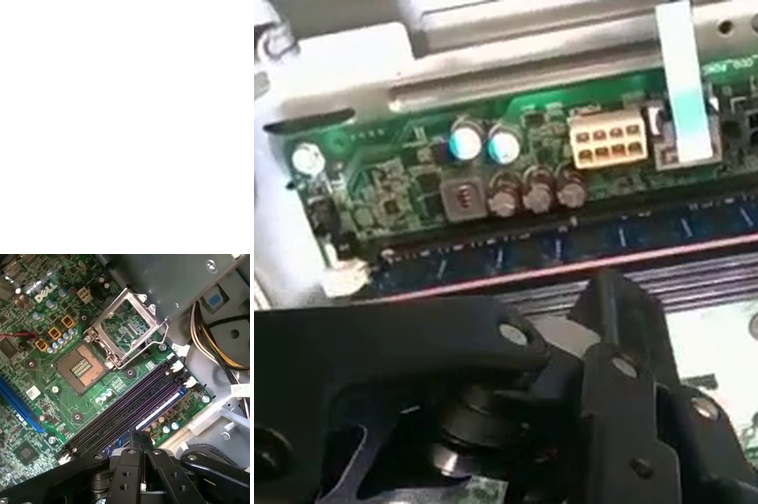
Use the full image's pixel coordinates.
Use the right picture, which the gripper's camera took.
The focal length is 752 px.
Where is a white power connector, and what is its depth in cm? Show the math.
Location: (605, 139)
Endpoints: (571, 144), (647, 134)
Size in pixels = sqrt((647 - 571)^2 + (144 - 134)^2) = 77 px
Physical size: about 1.9 cm
Distance from the camera = focal length * physical size / size in pixels = 752 * 1.9 / 77 = 18.6 cm
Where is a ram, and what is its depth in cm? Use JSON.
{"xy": [634, 235], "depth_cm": 18.3}
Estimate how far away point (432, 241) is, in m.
0.202
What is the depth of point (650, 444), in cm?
9.8
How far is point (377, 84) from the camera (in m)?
0.196
